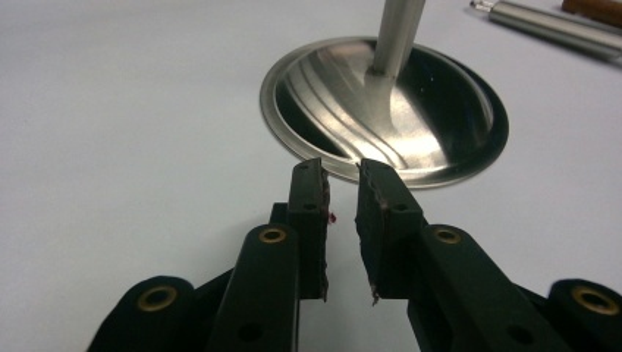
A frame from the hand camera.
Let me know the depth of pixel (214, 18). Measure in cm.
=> approximately 25.8 cm
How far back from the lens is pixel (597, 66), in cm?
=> approximately 22.7 cm
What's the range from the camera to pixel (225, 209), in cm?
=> approximately 13.7 cm
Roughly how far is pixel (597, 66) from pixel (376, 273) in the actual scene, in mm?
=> approximately 263 mm
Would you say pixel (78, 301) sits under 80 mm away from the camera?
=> no
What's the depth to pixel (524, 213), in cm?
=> approximately 14.1 cm
